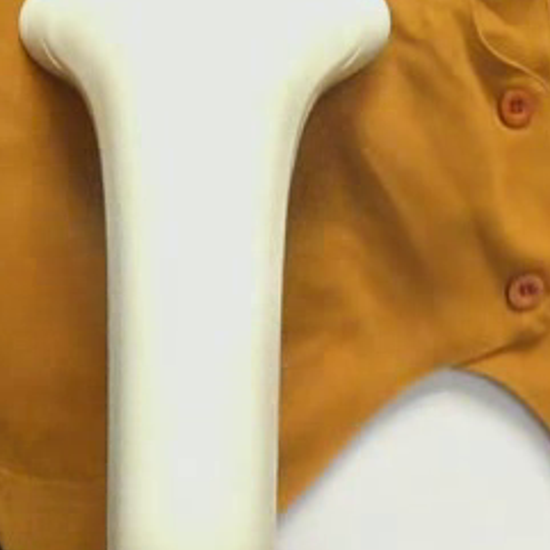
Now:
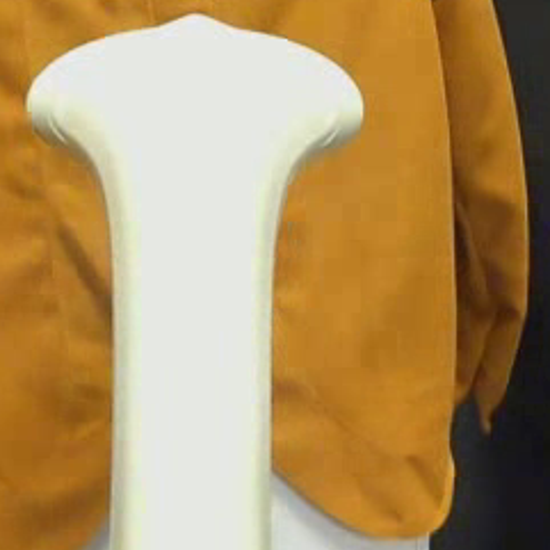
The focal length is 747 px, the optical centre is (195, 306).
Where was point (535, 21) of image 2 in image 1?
out of view
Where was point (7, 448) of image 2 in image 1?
hidden
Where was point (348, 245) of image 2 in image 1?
out of view
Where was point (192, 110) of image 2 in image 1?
moved
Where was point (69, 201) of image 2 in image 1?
hidden
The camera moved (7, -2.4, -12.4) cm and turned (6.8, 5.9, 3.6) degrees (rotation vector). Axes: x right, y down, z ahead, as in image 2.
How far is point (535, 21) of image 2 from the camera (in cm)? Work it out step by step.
Same point in image 1: out of view, so can't triangulate
Depth ≈ 76.1 cm
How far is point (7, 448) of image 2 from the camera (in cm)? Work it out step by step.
Same point in image 1: hidden, so can't triangulate
Depth ≈ 38.6 cm
